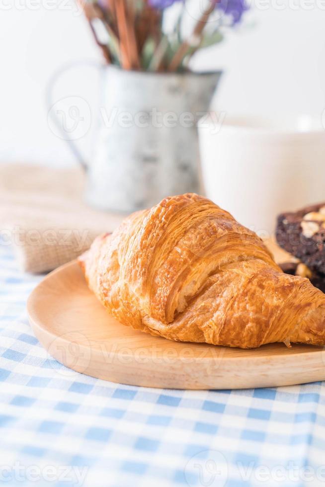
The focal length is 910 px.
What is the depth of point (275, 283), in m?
0.609
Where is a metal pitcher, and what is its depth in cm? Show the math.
Position in the image: (147, 137)
Endpoints: (113, 210), (178, 73)
Span in the image = √((178 - 113)² + (210 - 73)²) = 152 px
Physical span ≈ 14.2 cm
Depth = focal length × physical span / span in the image = 910 × 14.2 / 152 = 85.0 cm
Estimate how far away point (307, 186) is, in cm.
79.2
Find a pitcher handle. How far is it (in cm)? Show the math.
Position in the image: (51, 103)
Endpoints: (65, 63), (84, 170)
Span in the image = √((84 - 65)² + (170 - 63)²) = 109 px
Physical span ≈ 10.7 cm
Depth = focal length × physical span / span in the image = 910 × 10.7 / 109 = 89.3 cm
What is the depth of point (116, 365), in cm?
59.7
